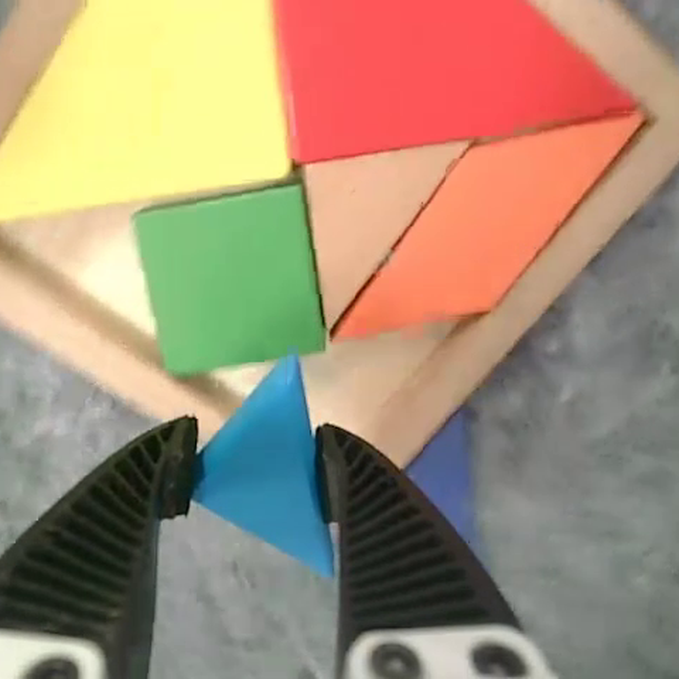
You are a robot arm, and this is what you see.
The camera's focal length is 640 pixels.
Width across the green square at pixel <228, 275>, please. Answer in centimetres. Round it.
About 4 centimetres across.
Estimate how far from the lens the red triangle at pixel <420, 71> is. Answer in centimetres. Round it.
12 centimetres, roughly.
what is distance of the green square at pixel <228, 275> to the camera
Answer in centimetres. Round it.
Depth: 14 centimetres.
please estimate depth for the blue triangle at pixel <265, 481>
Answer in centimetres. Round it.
Looks like 11 centimetres.
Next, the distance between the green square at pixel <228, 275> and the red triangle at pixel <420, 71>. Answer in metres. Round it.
Around 0.05 metres, point to point.
